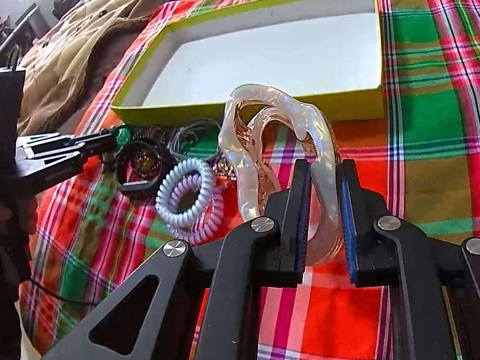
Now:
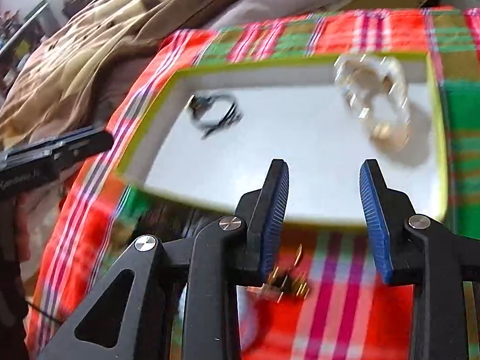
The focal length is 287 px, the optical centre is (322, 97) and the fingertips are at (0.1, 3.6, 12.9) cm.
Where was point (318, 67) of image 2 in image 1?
[284, 6]
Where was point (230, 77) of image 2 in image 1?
[212, 26]
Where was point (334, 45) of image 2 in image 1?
out of view
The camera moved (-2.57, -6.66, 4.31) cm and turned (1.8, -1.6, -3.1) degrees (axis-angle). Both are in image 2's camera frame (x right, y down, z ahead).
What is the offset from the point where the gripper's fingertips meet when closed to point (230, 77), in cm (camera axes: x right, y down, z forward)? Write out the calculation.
In image 1: (212, 26)
Lens distortion: too large to triangulate
Estimated depth ≈ 30.2 cm
Right of the camera ≈ -10.0 cm
Down from the camera ≈ -2.1 cm
Offset = (right, down, depth) - fingertips = (-10.0, -2.1, 30.2) - (0.1, 3.6, 12.9) = (-10.1, -5.7, 17.3) cm
Between the fingers? no
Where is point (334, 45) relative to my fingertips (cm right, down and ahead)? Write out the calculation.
In image 1: out of view, so can't triangulate
Estimated depth ≈ 31.8 cm
Right of the camera = (x - centre x) · depth / focal length = (334 - 322) · 31.8 / 287 = 1.3 cm
Down from the camera = (y - centre y) · depth / focal length = (45 - 97) · 31.8 / 287 = -5.8 cm
Offset = (right, down, depth) - fingertips = (1.3, -5.8, 31.8) - (0.1, 3.6, 12.9) = (1.2, -9.4, 18.9) cm
Between the fingers? no
